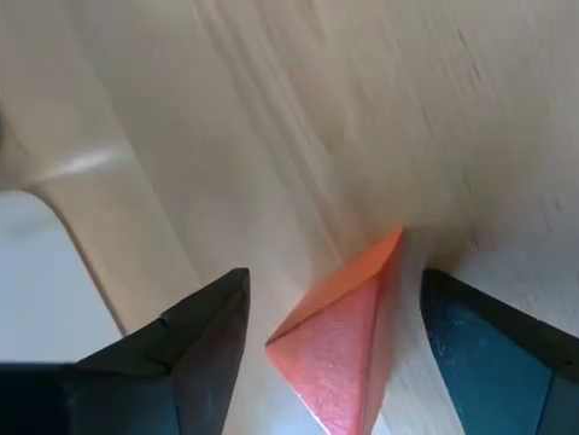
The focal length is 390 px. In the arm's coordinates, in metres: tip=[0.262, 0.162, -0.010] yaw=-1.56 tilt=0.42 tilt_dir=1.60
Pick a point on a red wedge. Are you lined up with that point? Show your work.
Red wedge: pixel (335, 326)
Going straight down, the gripper lands at: (344, 289)
Offset right in the picture ≈ 0.008 m (measured parallel to the ground, though from here the point appears left of the landing spot)
Offset up in the picture ≈ 0.009 m (measured parallel to the ground, though from here the point appears below the landing spot)
Picture right, in the arm's axes = (cos(yaw), sin(yaw)) = (cos(-1.56), sin(-1.56)) = (0.011, -1.000)
Picture up, in the arm's axes = (-sin(yaw), cos(yaw)) = (1.000, 0.011)
Move = offset right · picture right + offset up · picture up = 0.008 · (0.011, -1.000) + 0.009 · (1.000, 0.011) = (0.009, -0.008) m
Target = tip + move = (0.262, 0.162) + (0.009, -0.008) = (0.271, 0.154) m
Distance to move = √(0.009² + (-0.008)²) = 0.012 m
Lined up (within 0.02 m)? 0.012 < 0.02, so yes
